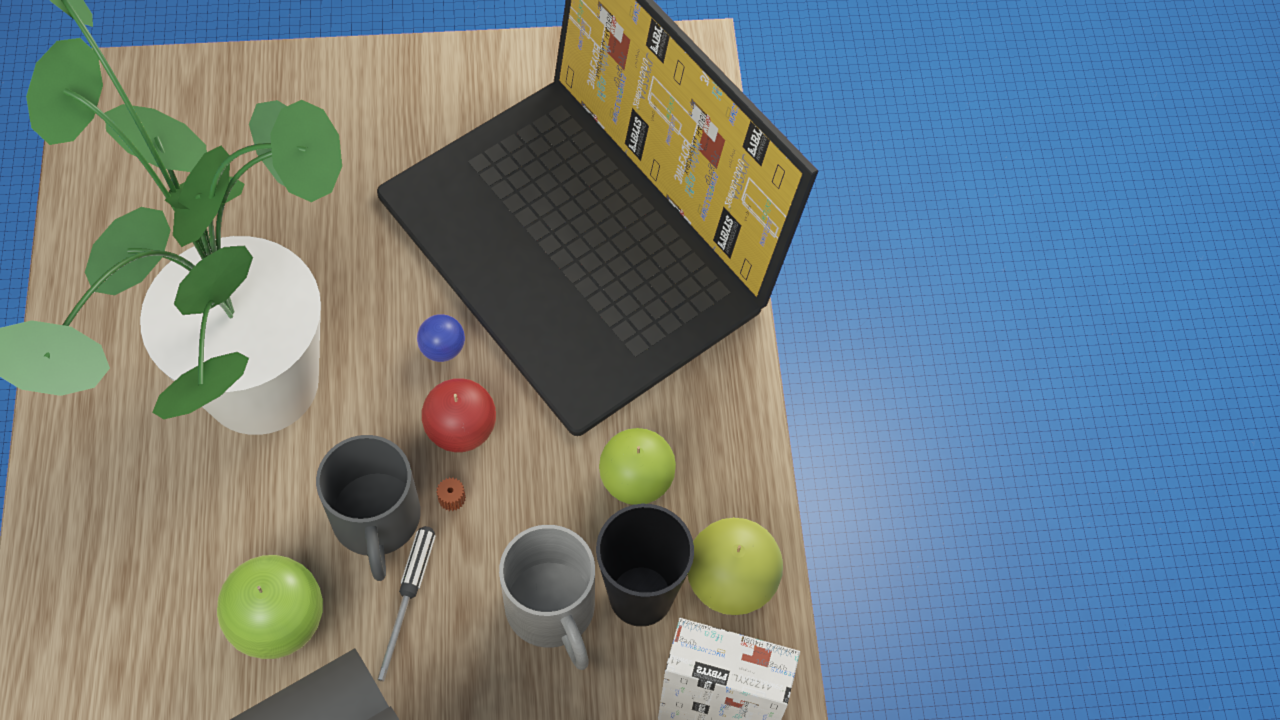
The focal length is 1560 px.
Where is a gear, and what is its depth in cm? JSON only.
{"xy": [451, 494], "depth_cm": 133.4}
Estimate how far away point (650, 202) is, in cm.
148.3
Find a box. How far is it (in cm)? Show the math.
Position in the image: (725, 676)
Edges: (666, 668), (788, 698)
Span in pixels = √((788 − 666)² + (698 − 668)²) = 126 px
Real span ≈ 9.1 cm
Distance = focal length × real span / span in pixels = 1560 × 9.1 / 126 = 112.7 cm
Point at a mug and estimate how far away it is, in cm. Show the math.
Position in the image: (549, 585)
Edges: (547, 525), (547, 647)
Span in pixels = 647 − 525 = 122 px
Real span ≈ 10.2 cm
Distance = focal length × real span / span in pixels = 1560 × 10.2 / 122 = 130.4 cm
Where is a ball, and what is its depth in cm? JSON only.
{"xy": [440, 338], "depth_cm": 137.8}
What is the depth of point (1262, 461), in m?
2.17
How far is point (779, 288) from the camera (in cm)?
227.0
